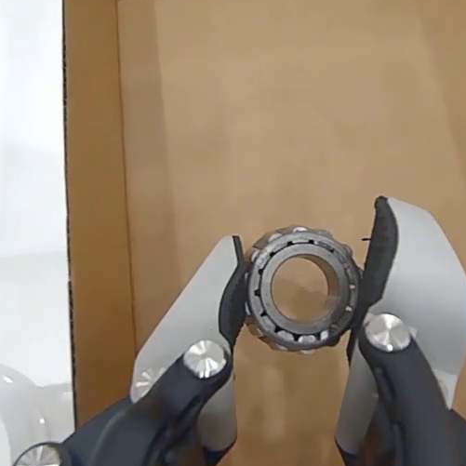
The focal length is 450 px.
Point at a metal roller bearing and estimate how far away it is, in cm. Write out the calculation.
Pixel: (278, 246)
Edge pixels: (301, 351), (305, 227)
Size in the image = √((305 − 301)² + (351 − 227)²) = 124 px
Real size ≈ 3.3 cm
Depth = focal length × real size / size in the image = 450 × 3.3 / 124 = 12.0 cm
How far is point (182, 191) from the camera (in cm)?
20.6
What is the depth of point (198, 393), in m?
0.08
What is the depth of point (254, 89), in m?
0.22
